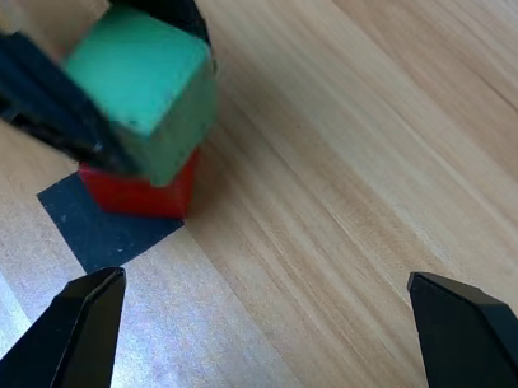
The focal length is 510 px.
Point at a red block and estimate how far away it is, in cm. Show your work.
Pixel: (140, 192)
Endpoints: (93, 197), (193, 183)
Size in the image = √((193 - 93)² + (197 - 183)²) = 101 px
True size ≈ 4.3 cm
Depth = focal length × true size / size in the image = 510 × 4.3 / 101 = 21.7 cm
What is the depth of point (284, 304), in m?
0.214
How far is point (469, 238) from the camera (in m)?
0.219
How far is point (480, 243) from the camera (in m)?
0.218
